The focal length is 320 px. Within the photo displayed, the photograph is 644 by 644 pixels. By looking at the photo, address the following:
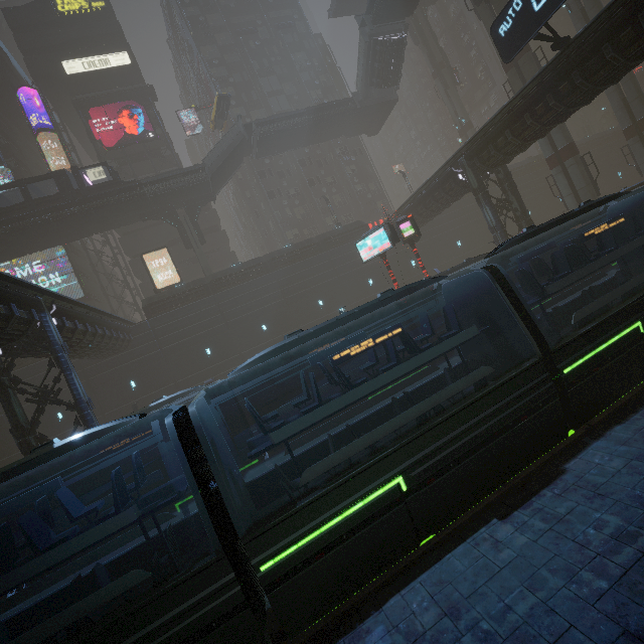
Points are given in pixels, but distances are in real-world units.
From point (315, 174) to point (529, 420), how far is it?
43.8 m

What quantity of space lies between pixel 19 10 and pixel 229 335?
48432mm

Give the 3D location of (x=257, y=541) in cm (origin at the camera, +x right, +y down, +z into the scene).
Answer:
(-121, 409, 599)

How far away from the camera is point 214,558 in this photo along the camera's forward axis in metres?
5.75

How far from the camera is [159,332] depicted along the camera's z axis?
28391mm

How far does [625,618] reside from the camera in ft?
14.0

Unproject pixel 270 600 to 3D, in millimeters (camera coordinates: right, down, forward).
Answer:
(-958, 5144, 5953)

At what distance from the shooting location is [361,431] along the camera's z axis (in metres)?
9.38

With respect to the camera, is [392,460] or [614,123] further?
[614,123]

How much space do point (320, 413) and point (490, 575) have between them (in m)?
4.06

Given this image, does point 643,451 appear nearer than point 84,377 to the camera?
Yes

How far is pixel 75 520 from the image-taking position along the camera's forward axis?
265 inches

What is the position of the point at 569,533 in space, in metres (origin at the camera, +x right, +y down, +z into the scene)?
(4.40, 3.77, 5.73)

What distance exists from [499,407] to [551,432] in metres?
1.83

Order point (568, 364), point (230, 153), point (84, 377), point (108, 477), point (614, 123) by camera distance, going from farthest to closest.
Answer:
point (614, 123), point (230, 153), point (84, 377), point (108, 477), point (568, 364)

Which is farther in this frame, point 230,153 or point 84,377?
point 230,153

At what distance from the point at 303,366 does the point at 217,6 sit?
5769 centimetres

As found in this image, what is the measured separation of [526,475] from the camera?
8.90 m

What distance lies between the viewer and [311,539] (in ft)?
20.5

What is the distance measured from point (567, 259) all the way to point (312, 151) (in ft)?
146

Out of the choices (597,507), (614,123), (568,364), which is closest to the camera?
(597,507)

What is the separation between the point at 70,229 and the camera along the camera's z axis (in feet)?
100.0

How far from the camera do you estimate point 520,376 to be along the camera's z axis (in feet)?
25.9
